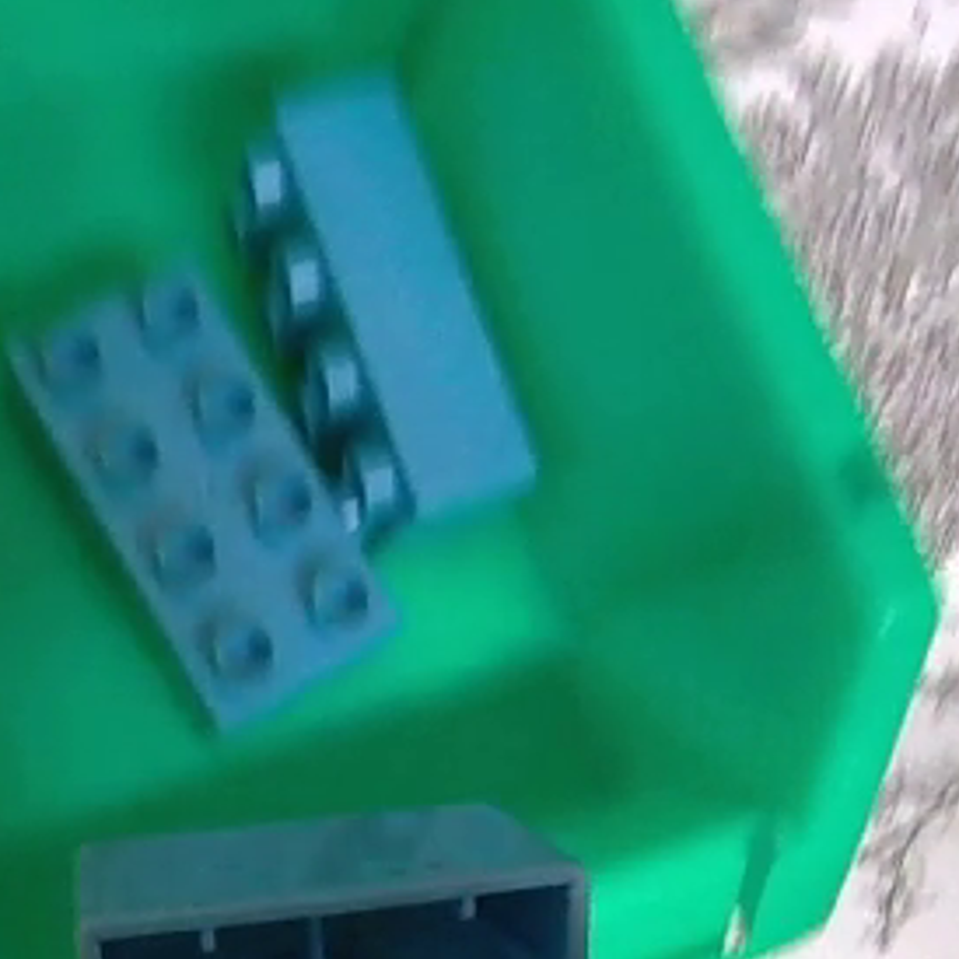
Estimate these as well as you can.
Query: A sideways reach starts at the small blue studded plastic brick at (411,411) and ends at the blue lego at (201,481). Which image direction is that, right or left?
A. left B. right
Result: A. left
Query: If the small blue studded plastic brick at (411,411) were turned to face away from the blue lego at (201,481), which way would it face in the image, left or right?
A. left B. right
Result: B. right
